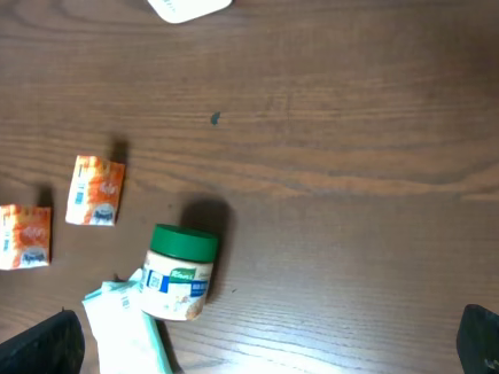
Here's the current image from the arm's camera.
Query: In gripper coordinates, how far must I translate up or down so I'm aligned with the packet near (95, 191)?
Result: down: 8.3 cm
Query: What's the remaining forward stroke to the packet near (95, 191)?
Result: 30.1 cm
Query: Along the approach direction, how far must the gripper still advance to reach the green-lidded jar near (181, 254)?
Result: 22.6 cm
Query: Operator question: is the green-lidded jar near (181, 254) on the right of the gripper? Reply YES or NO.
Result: NO
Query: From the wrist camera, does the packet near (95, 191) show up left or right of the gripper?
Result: left
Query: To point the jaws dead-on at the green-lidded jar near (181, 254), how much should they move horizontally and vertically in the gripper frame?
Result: left: 7.8 cm / down: 11.6 cm
